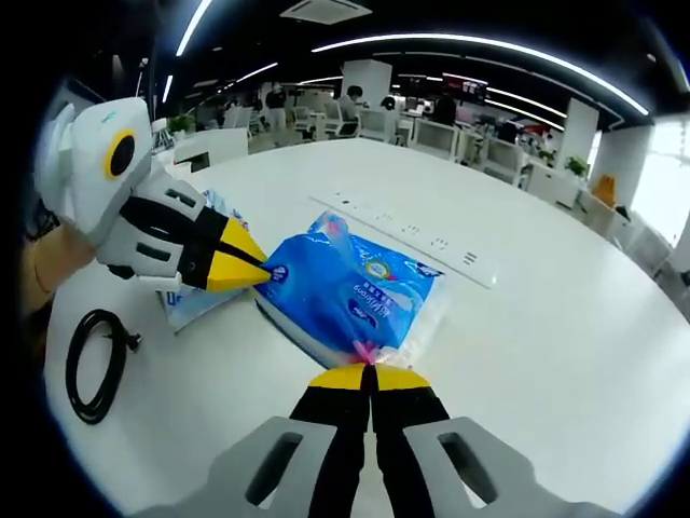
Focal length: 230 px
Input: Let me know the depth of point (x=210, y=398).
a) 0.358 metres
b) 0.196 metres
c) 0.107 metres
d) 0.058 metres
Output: c) 0.107 metres
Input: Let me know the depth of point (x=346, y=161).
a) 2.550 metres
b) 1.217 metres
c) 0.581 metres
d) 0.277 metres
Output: c) 0.581 metres
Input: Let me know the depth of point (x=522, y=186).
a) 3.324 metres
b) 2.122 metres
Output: b) 2.122 metres
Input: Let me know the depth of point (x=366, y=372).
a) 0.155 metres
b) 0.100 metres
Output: b) 0.100 metres
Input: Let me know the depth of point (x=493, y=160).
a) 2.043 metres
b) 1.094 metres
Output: a) 2.043 metres
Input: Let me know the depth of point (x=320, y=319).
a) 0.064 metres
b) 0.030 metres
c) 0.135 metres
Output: c) 0.135 metres
